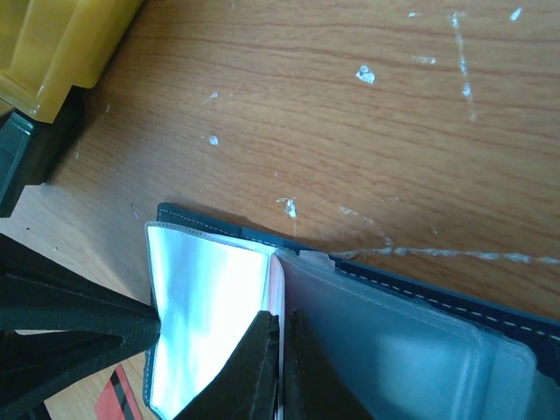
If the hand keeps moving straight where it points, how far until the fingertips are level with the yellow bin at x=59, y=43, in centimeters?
about 10.1 cm
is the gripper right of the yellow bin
yes
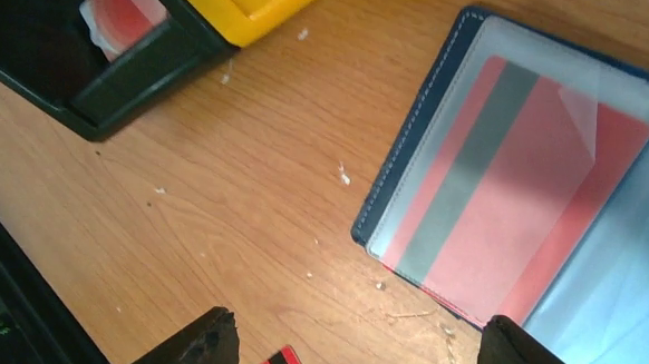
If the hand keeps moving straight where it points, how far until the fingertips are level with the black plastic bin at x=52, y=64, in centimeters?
about 16.1 cm
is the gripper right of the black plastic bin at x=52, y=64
yes
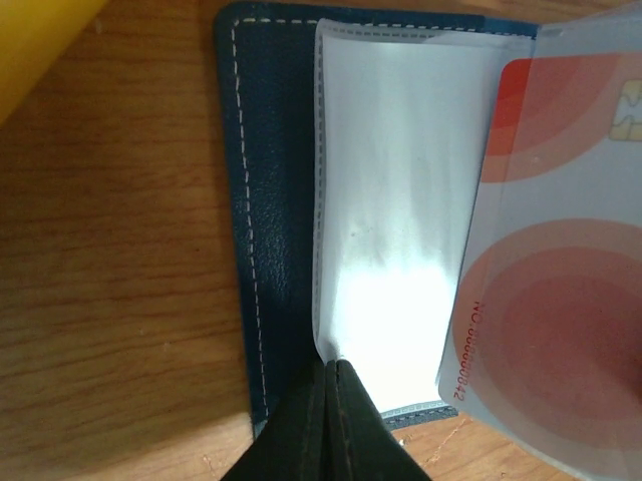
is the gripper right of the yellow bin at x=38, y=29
yes
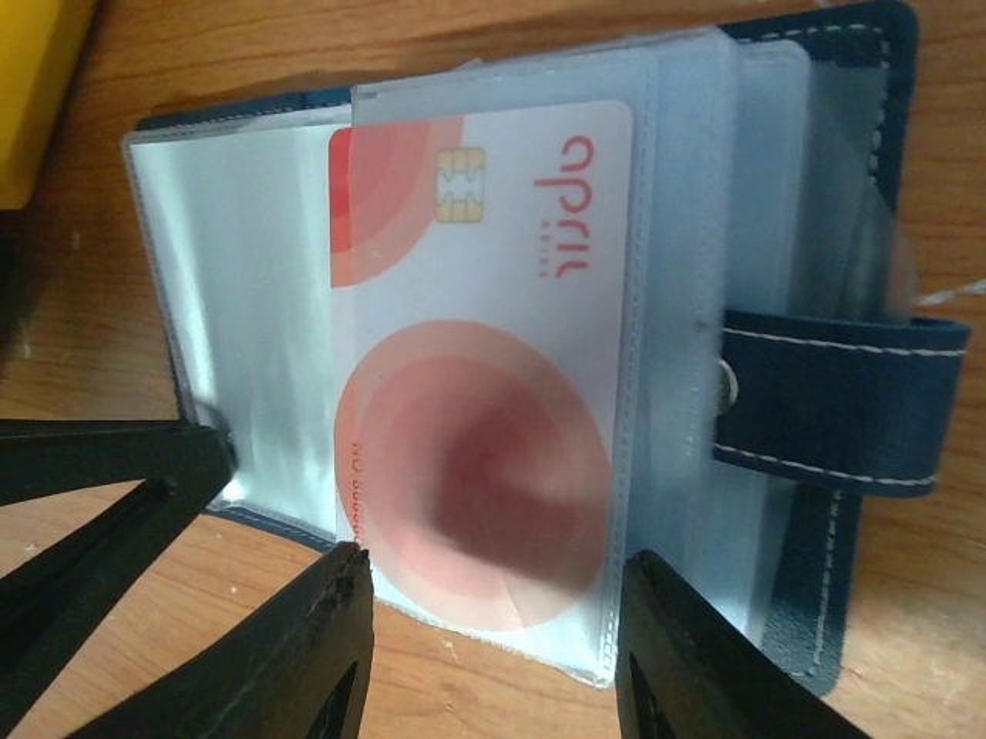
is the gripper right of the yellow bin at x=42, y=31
yes
